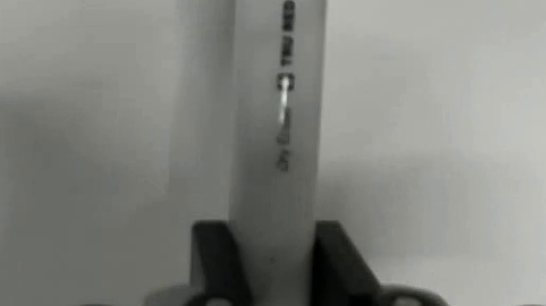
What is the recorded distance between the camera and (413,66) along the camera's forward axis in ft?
0.627

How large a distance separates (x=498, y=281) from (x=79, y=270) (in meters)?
0.105

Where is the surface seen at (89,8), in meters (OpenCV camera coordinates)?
(-0.042, -0.033, 0.174)

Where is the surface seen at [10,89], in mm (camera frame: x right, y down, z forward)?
(-61, -15, 174)

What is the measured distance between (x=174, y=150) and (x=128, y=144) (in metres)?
0.011

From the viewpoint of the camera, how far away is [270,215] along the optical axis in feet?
0.506

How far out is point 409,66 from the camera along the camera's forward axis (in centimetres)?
19.1

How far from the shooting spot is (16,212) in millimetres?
181

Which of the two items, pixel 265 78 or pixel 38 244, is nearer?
pixel 265 78

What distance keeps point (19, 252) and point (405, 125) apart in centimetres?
9.8

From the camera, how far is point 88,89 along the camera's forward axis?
17.8 cm

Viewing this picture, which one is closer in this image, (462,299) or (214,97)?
(214,97)

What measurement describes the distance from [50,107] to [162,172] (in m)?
0.031

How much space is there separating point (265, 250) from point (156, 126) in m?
0.046

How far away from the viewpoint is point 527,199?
205mm

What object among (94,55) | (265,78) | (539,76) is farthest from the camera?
(539,76)

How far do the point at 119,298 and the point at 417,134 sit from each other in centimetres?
8.3

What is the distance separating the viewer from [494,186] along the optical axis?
0.202m

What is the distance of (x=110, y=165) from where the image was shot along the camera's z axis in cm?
18.3

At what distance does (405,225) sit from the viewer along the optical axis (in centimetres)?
19.9

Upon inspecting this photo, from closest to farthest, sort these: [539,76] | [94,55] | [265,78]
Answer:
[265,78], [94,55], [539,76]

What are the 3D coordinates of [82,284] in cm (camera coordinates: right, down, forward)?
(-4.7, 3.3, 18.8)
